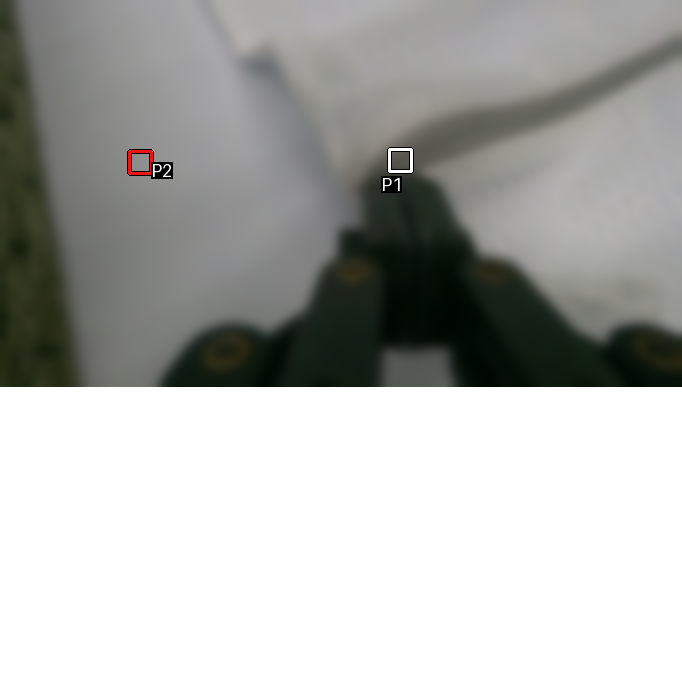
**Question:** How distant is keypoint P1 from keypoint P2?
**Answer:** 9.7 centimeters

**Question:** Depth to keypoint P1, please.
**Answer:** 11.5 centimeters

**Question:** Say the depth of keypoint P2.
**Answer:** 14.8 centimeters

